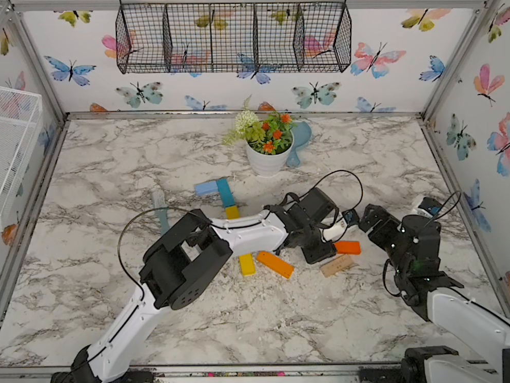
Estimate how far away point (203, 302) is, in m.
0.870
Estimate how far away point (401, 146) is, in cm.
116.5
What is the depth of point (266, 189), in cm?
105.9
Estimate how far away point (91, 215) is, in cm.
100.7
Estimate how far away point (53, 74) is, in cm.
115.1
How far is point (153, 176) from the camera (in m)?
1.089
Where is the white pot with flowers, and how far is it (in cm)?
(268, 139), 98.9 cm
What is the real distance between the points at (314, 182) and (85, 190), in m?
0.633
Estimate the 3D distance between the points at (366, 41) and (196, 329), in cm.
86.6
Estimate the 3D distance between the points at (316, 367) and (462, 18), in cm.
93.0
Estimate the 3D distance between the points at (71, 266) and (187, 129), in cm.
51.0
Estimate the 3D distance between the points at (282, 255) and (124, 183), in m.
0.470
